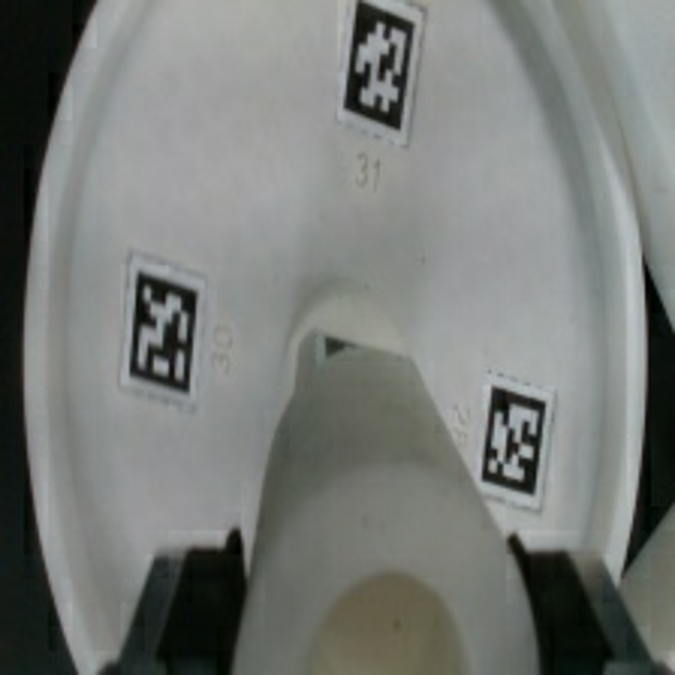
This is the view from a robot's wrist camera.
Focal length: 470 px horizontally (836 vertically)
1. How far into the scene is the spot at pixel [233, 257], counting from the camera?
approximately 15.6 cm
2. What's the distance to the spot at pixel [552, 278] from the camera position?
approximately 16.0 cm
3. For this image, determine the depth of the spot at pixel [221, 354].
approximately 15.9 cm
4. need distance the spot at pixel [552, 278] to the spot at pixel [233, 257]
approximately 10.7 cm
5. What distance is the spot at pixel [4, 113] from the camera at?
approximately 15.3 cm
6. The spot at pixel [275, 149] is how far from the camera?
approximately 15.4 cm
